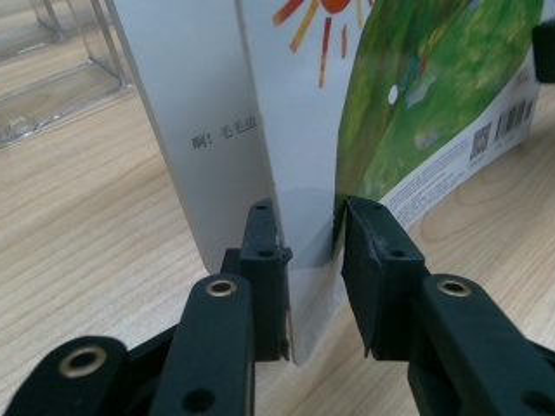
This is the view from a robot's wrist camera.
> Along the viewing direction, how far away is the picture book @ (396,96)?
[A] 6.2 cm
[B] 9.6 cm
[B] 9.6 cm
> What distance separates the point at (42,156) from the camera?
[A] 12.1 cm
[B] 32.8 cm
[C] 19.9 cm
[C] 19.9 cm
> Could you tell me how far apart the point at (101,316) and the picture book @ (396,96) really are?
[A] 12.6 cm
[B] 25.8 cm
[A] 12.6 cm
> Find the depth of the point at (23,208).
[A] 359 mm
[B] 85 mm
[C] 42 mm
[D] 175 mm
[D] 175 mm
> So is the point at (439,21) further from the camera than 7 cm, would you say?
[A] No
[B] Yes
[B] Yes
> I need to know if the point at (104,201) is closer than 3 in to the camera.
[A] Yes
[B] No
[B] No
